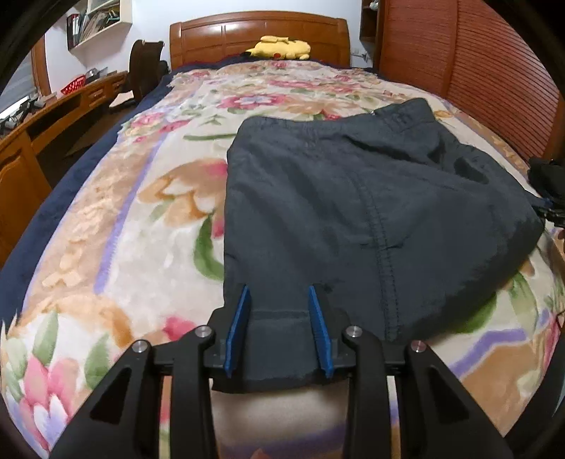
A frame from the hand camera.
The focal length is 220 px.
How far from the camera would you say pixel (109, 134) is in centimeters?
44.0
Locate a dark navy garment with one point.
(353, 198)
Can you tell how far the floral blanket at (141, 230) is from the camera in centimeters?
19.8
